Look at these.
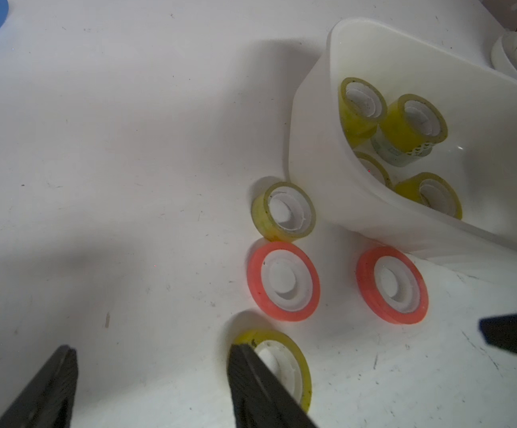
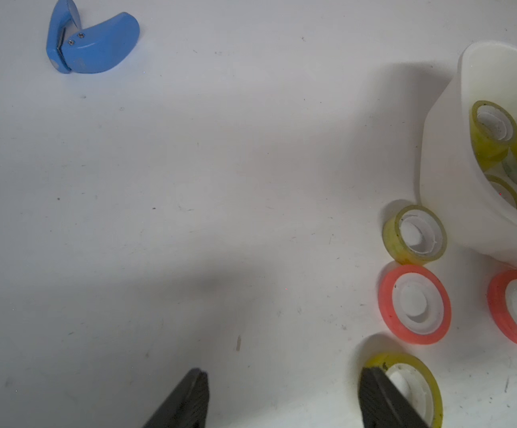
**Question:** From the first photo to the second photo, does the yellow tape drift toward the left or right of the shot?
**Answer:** right

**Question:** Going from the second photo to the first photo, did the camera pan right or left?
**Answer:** right

